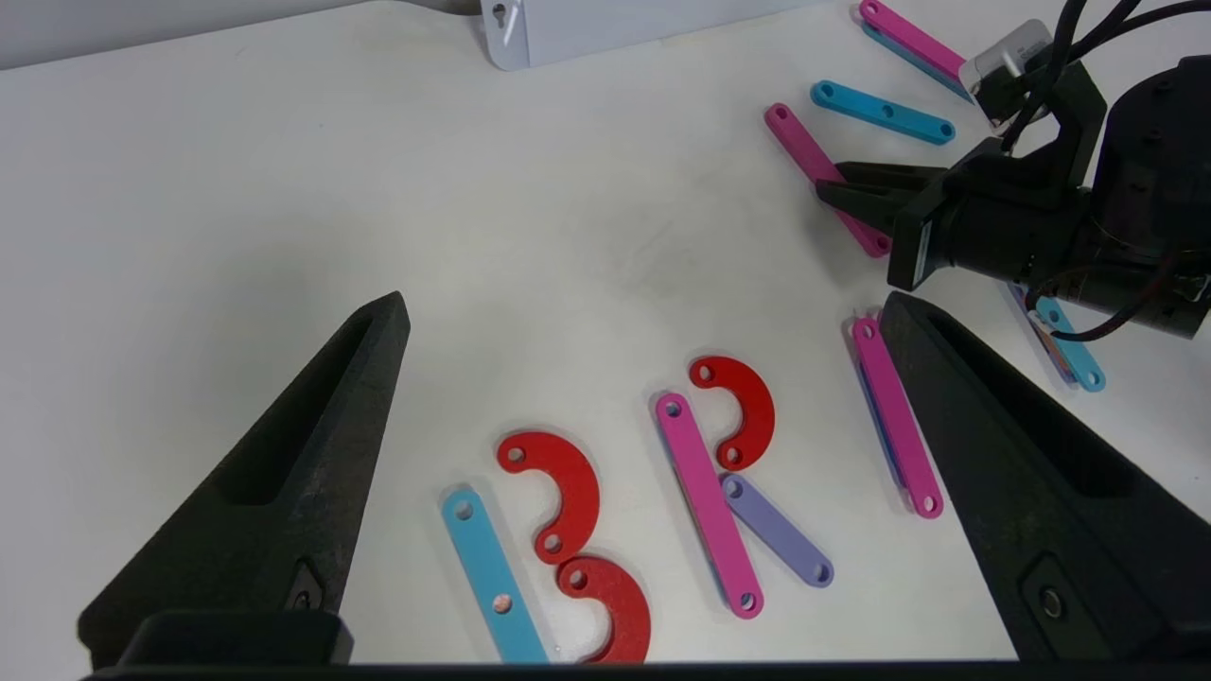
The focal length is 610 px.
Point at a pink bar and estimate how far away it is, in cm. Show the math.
Location: (687, 447)
Opposite edges: (666, 394), (751, 618)
Span in pixels = √((751 - 666)² + (618 - 394)²) = 240 px
Actual span ≈ 13.0 cm
Distance = focal length × actual span / span in pixels = 610 × 13.0 / 240 = 33.0 cm
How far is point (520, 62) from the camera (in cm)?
38.5
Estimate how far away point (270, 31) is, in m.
0.358
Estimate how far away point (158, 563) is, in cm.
6.7
